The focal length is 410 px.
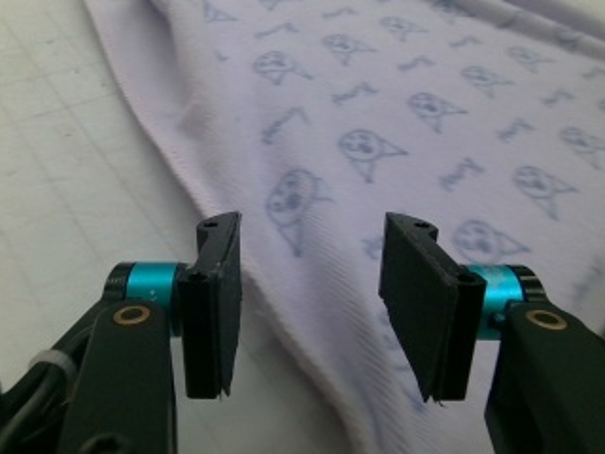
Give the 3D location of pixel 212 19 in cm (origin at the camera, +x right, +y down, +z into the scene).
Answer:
(-4.8, -10.9, 21.2)

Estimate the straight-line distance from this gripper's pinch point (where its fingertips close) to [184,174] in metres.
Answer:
0.054

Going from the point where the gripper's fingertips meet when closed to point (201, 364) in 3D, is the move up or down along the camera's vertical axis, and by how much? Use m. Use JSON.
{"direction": "down", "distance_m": 0.017}

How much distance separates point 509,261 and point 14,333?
0.535ft

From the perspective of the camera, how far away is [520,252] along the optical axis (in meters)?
0.162

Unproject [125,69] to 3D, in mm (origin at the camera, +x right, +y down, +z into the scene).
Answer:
(-78, -70, 176)

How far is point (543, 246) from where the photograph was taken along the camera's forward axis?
0.548 ft

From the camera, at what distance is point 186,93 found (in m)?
0.167

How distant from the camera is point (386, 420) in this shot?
0.298 ft

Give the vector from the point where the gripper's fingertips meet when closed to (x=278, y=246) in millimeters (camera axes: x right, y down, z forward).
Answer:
(-8, -2, 8)

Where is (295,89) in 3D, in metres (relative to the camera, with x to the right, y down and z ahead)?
(-0.003, -0.064, 0.191)

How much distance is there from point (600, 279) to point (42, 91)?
0.753 feet

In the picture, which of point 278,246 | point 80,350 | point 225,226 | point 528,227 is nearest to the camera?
point 80,350

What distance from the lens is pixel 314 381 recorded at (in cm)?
9.9

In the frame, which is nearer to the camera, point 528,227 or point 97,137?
point 97,137

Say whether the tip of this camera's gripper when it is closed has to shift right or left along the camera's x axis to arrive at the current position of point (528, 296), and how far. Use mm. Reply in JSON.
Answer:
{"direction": "right", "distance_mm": 40}

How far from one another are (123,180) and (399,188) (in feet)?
0.346

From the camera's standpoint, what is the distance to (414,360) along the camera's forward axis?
3.32 inches

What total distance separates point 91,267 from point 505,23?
315 millimetres

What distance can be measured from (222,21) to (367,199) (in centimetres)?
13.3

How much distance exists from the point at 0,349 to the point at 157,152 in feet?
0.271

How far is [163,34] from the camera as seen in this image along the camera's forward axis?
19.6 centimetres

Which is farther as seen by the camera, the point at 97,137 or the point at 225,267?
the point at 97,137

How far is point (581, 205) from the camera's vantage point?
0.188 metres

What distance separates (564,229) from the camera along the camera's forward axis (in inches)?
6.90

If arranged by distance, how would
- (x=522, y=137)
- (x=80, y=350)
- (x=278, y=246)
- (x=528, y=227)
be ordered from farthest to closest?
(x=522, y=137) > (x=528, y=227) > (x=278, y=246) > (x=80, y=350)

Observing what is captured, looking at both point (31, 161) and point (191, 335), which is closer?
point (191, 335)
